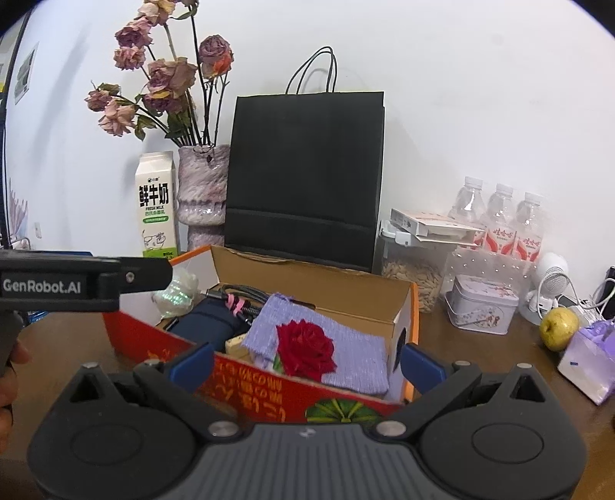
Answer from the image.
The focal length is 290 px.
whether the point at (113, 329) is farther from the viewer than the cardboard box @ (269, 389) yes
Are the camera and the rose pouch @ (308, 346) separated by more than 0.4 m? no
Along the viewing direction, how far away is the point at (504, 225)? In m, please. 0.400 m
Need depth of the point at (193, 68) from the camera. In m, please. 0.335 m
I want to know how far the point at (223, 198) is from the camera. In m, please. 0.478 m
